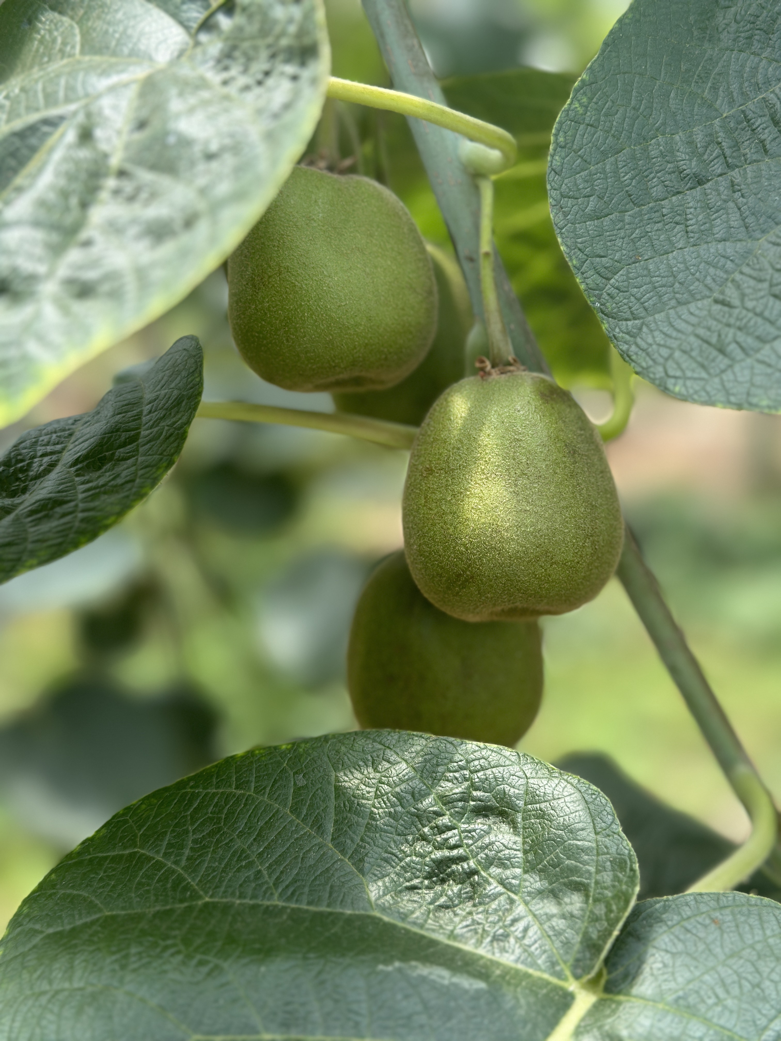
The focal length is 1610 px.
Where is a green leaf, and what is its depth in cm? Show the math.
Pixel: (533, 219)
Endpoints: (502, 72), (574, 381)
Apparent span = √((574 - 502)² + (381 - 72)²) = 317 px
Physical span ≈ 9.9 cm
Distance from the camera = focal length × physical span / apparent span = 1610 × 9.9 / 317 = 50.3 cm
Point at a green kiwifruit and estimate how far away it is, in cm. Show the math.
Pixel: (509, 501)
Endpoints: (497, 374), (520, 617)
Apparent span = √((520 - 497)² + (617 - 374)²) = 244 px
Physical span ≈ 5.3 cm
Distance from the camera = focal length × physical span / apparent span = 1610 × 5.3 / 244 = 35.0 cm
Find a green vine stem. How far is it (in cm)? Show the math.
Pixel: (313, 422)
Endpoints: (201, 405), (413, 436)
Apparent span = √((413 - 201)² + (436 - 405)²) = 214 px
Physical span ≈ 5.4 cm
Distance from the camera = focal length × physical span / apparent span = 1610 × 5.4 / 214 = 40.6 cm
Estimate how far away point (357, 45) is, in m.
0.606
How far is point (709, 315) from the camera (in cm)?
32.7
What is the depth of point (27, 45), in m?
0.331
